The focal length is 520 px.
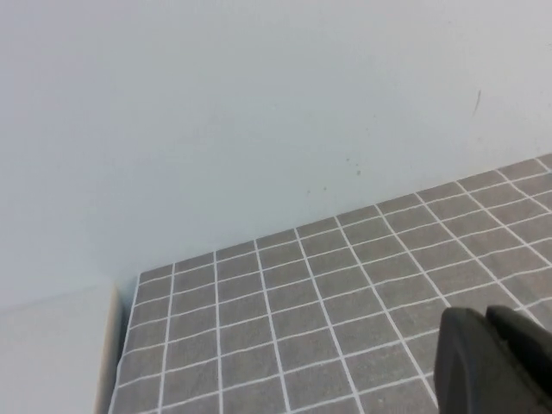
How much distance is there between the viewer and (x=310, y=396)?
1.294ft

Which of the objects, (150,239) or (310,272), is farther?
(150,239)

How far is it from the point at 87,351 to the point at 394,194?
0.388 m

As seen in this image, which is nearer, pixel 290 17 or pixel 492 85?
pixel 290 17

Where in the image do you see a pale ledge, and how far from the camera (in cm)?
[52,346], 53.9 cm

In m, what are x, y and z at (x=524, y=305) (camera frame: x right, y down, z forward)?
(0.204, 0.075, 0.426)

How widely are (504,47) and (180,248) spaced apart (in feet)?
1.412

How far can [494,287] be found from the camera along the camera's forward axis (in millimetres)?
455

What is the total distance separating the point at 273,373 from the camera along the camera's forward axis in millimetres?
425

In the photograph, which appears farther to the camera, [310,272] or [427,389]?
[310,272]

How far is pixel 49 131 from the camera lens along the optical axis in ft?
1.741

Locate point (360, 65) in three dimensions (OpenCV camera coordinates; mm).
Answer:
(93, -158, 555)

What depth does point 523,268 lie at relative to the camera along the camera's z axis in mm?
469

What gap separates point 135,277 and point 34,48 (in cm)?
27.6

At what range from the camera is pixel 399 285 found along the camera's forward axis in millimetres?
488

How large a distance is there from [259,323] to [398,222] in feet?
0.680

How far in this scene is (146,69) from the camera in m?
0.519

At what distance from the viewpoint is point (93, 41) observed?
49.7 centimetres
